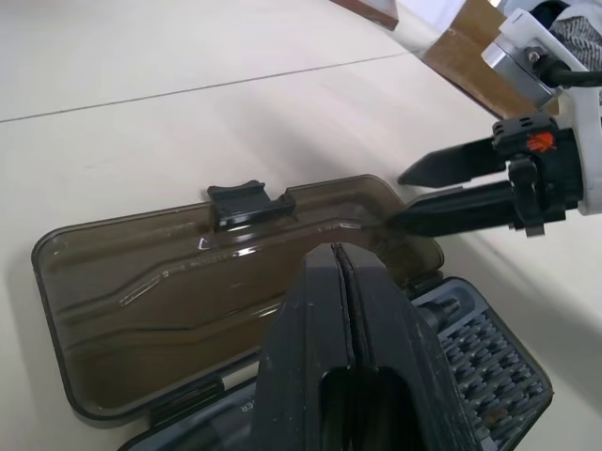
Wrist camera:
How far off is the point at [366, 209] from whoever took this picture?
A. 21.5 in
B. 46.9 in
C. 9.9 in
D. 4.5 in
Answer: C
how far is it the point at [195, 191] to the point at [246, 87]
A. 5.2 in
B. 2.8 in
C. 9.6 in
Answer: A
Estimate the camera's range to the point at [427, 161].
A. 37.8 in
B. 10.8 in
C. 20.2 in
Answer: B
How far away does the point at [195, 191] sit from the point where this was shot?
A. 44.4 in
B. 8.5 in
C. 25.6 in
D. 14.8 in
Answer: B
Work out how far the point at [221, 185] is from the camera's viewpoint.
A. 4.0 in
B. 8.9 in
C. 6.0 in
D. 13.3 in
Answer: B
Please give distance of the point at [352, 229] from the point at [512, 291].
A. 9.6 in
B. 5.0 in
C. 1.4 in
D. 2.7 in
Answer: B
